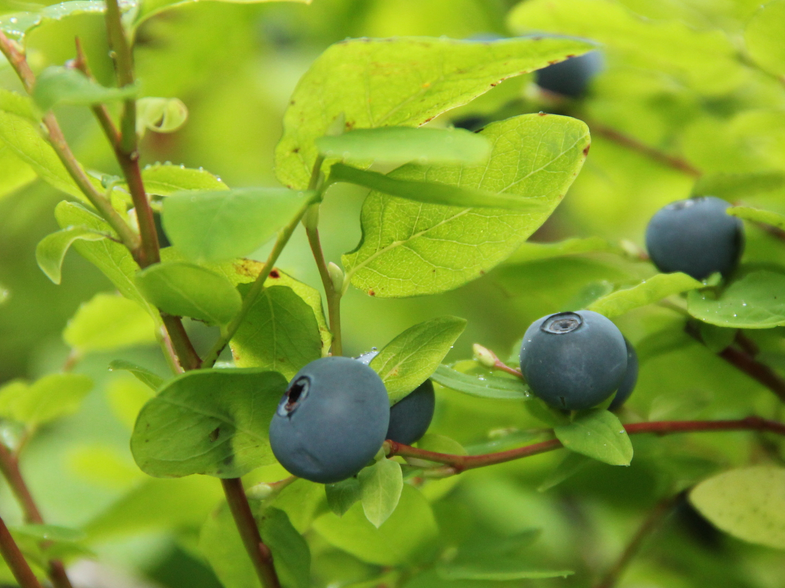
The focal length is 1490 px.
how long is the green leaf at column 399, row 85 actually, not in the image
It measures roughly 0.9 inches.
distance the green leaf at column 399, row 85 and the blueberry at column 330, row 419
They're about 1.0 inches apart.
